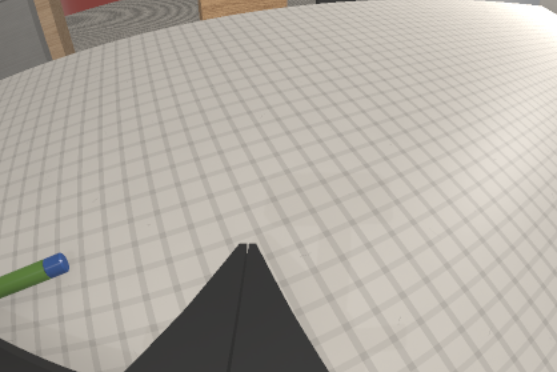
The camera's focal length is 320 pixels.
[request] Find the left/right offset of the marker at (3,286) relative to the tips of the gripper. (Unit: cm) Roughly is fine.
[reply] left 14 cm
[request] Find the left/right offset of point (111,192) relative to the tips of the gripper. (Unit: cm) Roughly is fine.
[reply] left 9 cm
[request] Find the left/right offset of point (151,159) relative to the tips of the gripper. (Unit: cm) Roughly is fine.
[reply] left 7 cm
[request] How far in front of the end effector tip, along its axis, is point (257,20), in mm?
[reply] approximately 304 mm
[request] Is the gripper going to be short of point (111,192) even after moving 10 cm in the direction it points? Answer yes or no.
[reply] no
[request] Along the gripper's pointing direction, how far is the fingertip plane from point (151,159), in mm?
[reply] approximately 85 mm
